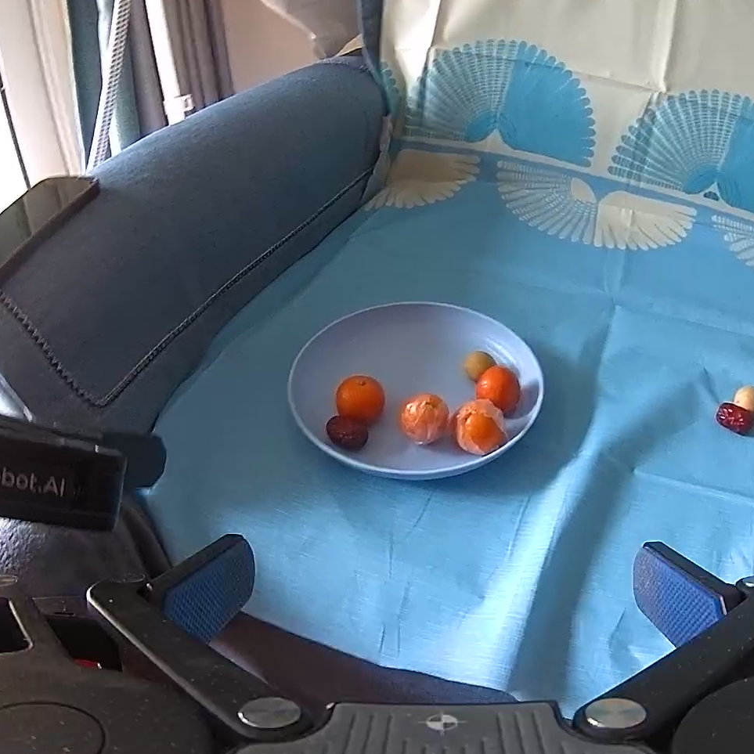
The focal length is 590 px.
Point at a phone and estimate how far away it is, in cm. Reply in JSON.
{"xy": [19, 234], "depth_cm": 35.6}
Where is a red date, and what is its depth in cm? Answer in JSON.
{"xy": [346, 431], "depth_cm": 41.5}
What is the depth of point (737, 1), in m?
0.535
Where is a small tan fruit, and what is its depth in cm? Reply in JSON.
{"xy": [478, 365], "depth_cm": 47.1}
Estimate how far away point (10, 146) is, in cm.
85.4
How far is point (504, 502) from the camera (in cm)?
39.6
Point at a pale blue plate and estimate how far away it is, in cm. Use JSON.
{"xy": [372, 351], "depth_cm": 49.3}
